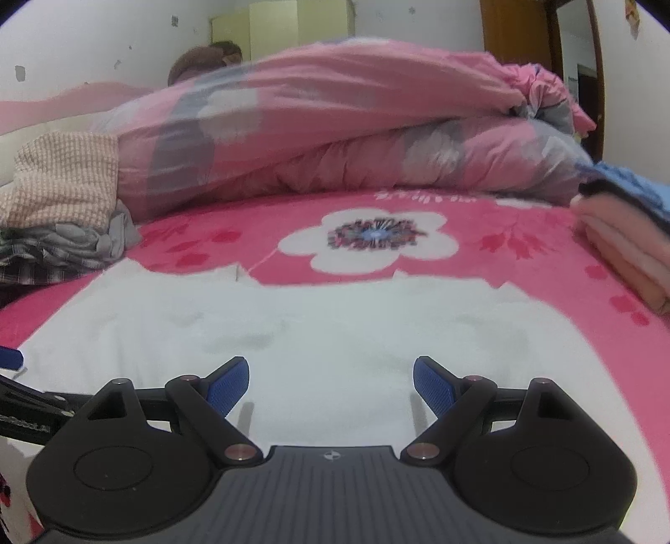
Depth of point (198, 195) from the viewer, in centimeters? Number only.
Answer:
58.6
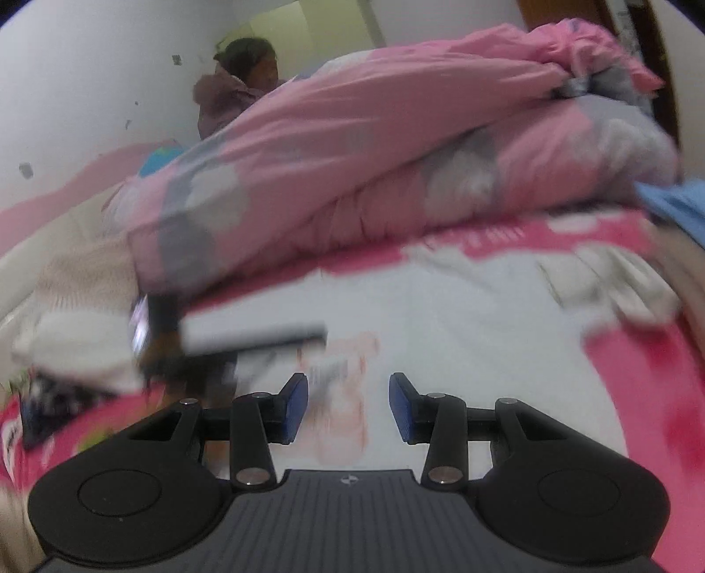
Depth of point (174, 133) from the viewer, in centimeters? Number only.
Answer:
140.2
